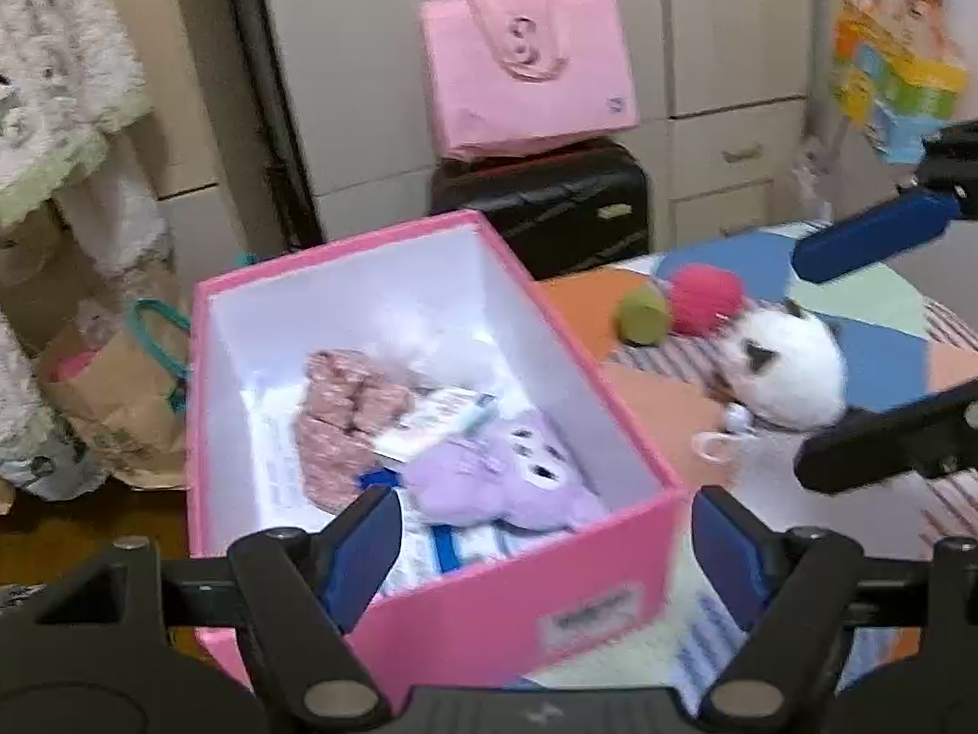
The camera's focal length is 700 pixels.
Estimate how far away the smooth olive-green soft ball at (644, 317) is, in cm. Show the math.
Physical size ≈ 4.3 cm
Edge pixels: (644, 287), (644, 345)
Size in the image = 345 - 287 = 58 px
Distance from the camera = focal length × physical size / size in the image = 700 × 4.3 / 58 = 51.9 cm
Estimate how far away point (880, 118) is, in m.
1.00
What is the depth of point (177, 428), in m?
1.06
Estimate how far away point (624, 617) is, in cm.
31.4
